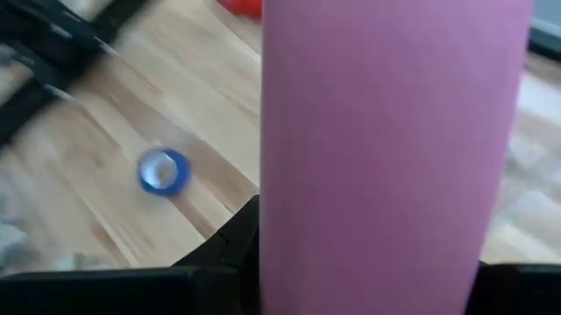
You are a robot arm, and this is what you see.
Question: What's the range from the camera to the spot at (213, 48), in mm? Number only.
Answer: 437

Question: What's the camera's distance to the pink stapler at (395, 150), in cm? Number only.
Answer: 4.9

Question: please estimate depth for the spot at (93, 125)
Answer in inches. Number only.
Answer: 17.3

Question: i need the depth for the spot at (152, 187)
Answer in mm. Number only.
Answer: 352

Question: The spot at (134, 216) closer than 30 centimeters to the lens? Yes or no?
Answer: no

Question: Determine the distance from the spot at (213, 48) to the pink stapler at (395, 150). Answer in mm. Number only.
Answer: 443

